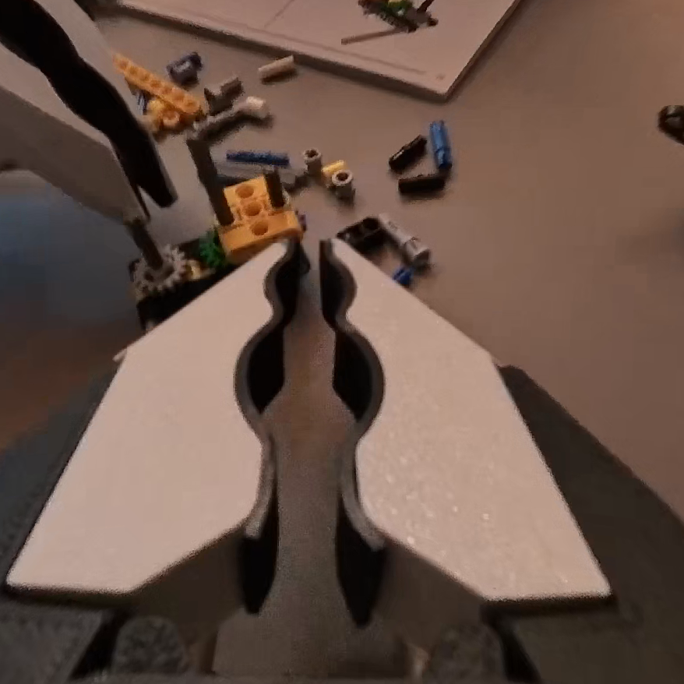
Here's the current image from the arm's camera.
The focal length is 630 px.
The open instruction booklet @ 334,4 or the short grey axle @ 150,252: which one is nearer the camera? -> The short grey axle
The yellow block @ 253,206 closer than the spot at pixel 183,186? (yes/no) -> Yes
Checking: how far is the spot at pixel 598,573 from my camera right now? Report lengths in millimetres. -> 69 mm
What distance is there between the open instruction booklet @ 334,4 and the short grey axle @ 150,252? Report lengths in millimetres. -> 167 mm
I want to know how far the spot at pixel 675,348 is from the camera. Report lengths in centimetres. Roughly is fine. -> 18 cm
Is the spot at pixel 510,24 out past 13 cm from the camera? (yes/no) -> Yes
